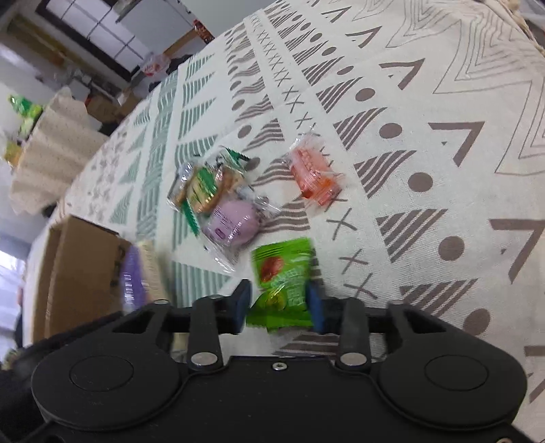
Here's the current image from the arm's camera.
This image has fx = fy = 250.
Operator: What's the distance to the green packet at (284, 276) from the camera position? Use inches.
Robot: about 5.2 inches
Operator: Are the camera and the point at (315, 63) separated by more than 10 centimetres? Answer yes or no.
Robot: yes
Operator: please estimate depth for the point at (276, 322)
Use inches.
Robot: about 4.9 inches
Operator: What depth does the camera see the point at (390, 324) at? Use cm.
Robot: about 7.7 centimetres
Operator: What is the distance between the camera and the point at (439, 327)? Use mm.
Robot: about 65 millimetres
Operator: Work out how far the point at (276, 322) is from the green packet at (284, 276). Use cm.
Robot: about 2.5 centimetres
